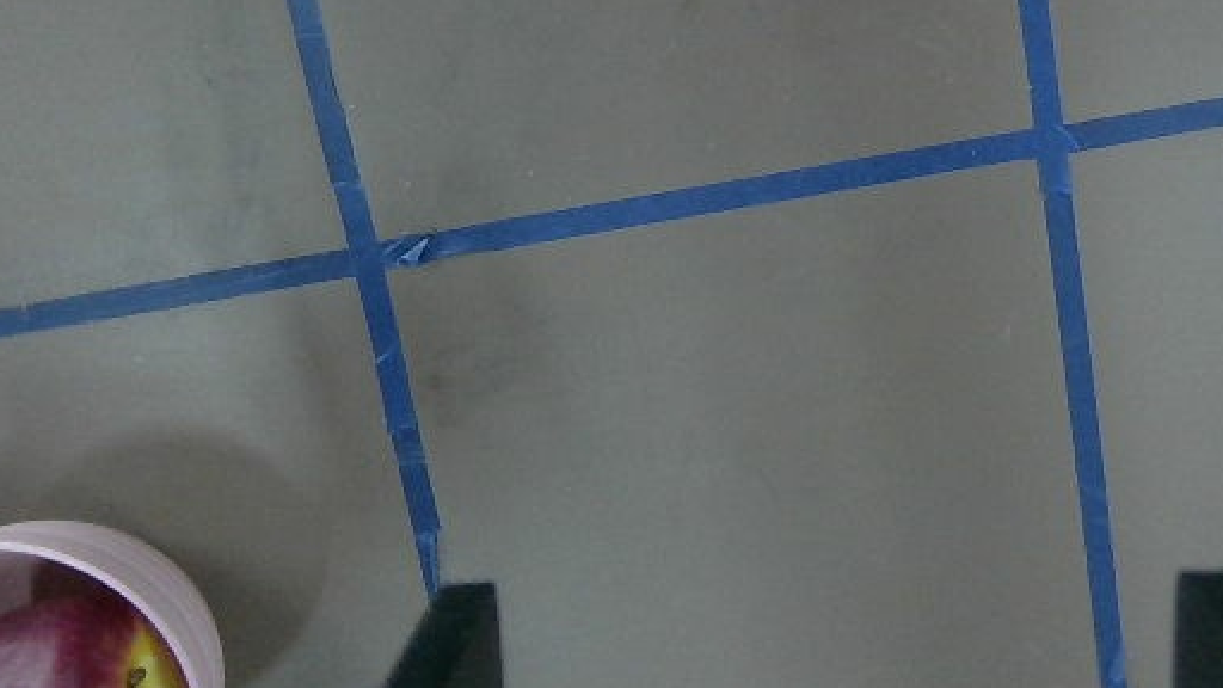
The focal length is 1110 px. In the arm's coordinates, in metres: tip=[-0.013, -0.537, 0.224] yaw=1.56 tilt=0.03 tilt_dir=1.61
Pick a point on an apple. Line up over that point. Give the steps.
Apple: pixel (77, 660)
Going straight down, the gripper lands at: (771, 306)
Gap right in the picture: about -0.217 m
Gap up in the picture: about -0.095 m
Picture right, in the arm's axes = (cos(yaw), sin(yaw)) = (cos(1.56), sin(1.56)) = (0.011, 1.000)
Picture up, in the arm's axes = (-sin(yaw), cos(yaw)) = (-1.000, 0.011)
Move = gap right * picture right + gap up * picture up = -0.217 * (0.011, 1.000) + (-0.095) * (-1.000, 0.011) = (0.093, -0.218) m
Target = tip + move = (-0.013, -0.537) + (0.093, -0.218) = (0.080, -0.755) m
Length of the move = sqrt(0.093^2 + (-0.218)^2) = 0.237 m
Lined up before moving (within 0.02 m)? 0.237 >= 0.02, so no
